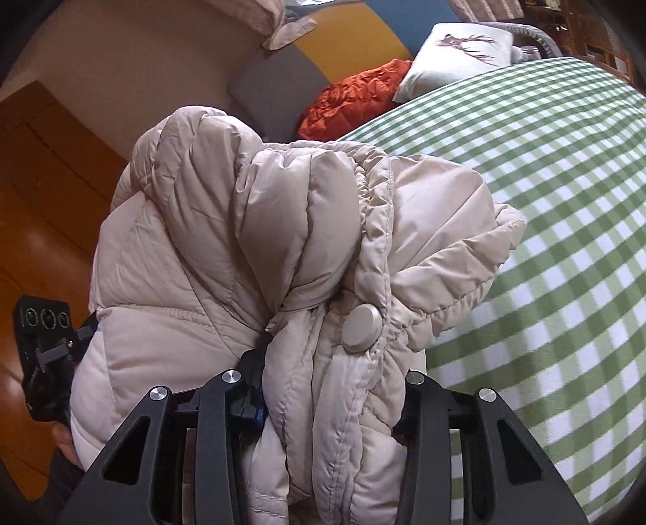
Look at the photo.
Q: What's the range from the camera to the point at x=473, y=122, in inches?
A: Approximately 8.7 in.
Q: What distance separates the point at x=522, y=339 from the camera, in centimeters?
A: Around 10.5 cm.
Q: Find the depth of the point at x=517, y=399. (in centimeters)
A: Somewhere near 9.0 cm.
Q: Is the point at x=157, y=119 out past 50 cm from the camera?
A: Yes.
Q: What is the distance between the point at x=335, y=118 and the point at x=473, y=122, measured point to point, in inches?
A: About 21.1 in, straight-line.
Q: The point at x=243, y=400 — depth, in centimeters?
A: I'd estimate 7.0 cm.
